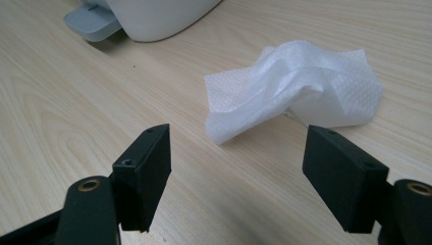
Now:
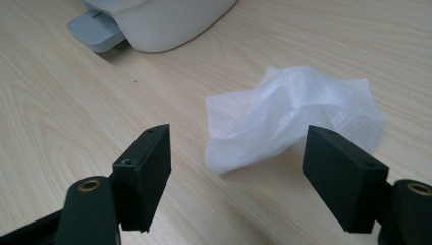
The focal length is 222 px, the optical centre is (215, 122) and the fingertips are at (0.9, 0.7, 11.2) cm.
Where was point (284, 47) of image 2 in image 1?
[280, 28]
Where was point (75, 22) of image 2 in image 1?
[71, 15]
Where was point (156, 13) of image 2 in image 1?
out of view
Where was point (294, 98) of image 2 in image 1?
[292, 67]
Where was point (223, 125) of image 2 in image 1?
[223, 100]
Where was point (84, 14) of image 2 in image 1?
[80, 8]
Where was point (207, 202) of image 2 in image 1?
[210, 173]
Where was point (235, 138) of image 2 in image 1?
[236, 110]
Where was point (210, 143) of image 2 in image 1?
[210, 115]
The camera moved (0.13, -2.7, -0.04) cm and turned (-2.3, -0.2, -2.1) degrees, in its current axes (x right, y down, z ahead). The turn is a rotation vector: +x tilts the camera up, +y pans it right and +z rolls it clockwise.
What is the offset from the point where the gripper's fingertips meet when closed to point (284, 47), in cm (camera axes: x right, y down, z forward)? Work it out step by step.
Match in image 1: (280, 28)
Lens distortion: small
Corrected for the turn = (280, 28) rotated by (2.3, 0.2, 2.1) degrees = (286, 20)
Shift in y = 20 − 47 = -27 px
Pixels from centre = 20 − 122 = -102 px
Depth = (focal length × move down − pixels from centre × move ahead) ÷ shift = (222 × (-2.7) − (-102) × (-0.04)) ÷ (-27) = (-599.4 − 4.08) ÷ (-27) = -603.48 ÷ (-27) = 22.4 cm
Right of the camera = (x − centre x) × depth ÷ focal length = (284 − 215) × 22.4 ÷ 222 = 7.0 cm
Down from the camera = (y − centre y) × depth ÷ focal length = (47 − 122) × 22.4 ÷ 222 = -7.6 cm
From the fingertips = (right, down, depth) − fingertips = (7.0, -7.6, 22.4) − (0.9, 0.7, 11.2) = (6.1, -8.3, 11.2) cm
Is that point where the fingertips would close? no
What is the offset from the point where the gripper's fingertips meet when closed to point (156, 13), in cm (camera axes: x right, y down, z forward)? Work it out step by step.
Match in image 1: out of view, so can't triangulate
Estimated depth ≈ 20.2 cm
Right of the camera = (x − centre x) × depth ÷ focal length = (156 − 215) × 20.2 ÷ 222 = -5.4 cm
Down from the camera = (y − centre y) × depth ÷ focal length = (13 − 122) × 20.2 ÷ 222 = -9.9 cm
From the fingertips = (right, down, depth) − fingertips = (-5.4, -9.9, 20.2) − (0.9, 0.7, 11.2) = (-6.3, -10.6, 9.0) cm
Is that point where the fingertips would close? no
